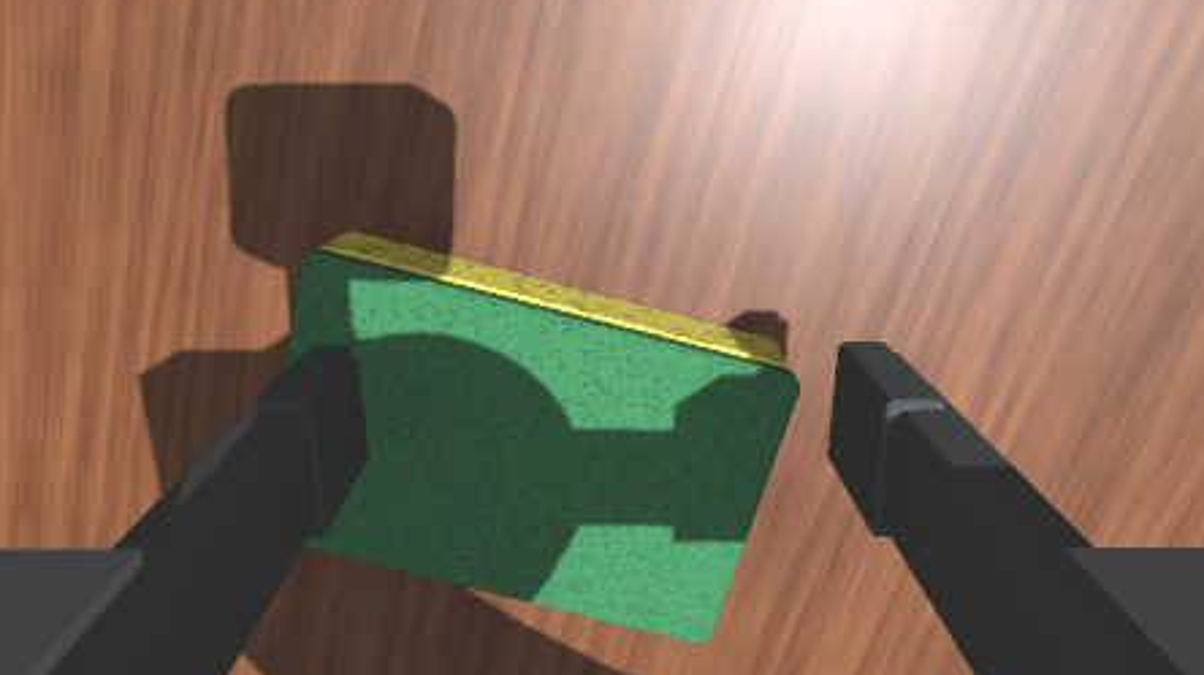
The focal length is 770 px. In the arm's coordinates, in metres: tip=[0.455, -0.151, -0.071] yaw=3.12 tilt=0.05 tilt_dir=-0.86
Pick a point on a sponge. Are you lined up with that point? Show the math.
Sponge: pixel (546, 435)
Where the gripper would land: (598, 375)
Offset right in the picture ~ -0.012 m
Offset up in the picture ~ -0.014 m
Picture right, in the arm's axes = (cos(yaw), sin(yaw)) = (cos(3.12), sin(3.12)) = (-1.000, 0.022)
Picture up, in the arm's axes = (-sin(yaw), cos(yaw)) = (-0.022, -1.000)
Move = offset right * picture right + offset up * picture up = -0.012 * (-1.000, 0.022) + (-0.014) * (-0.022, -1.000) = (0.012, 0.014) m
Goal = tip + move = (0.455, -0.151) + (0.012, 0.014) = (0.467, -0.137) m
Distance to move = sqrt(0.012**2 + 0.014**2) = 0.018 m
Lined up (within 0.02 m)? 0.018 < 0.02, so yes
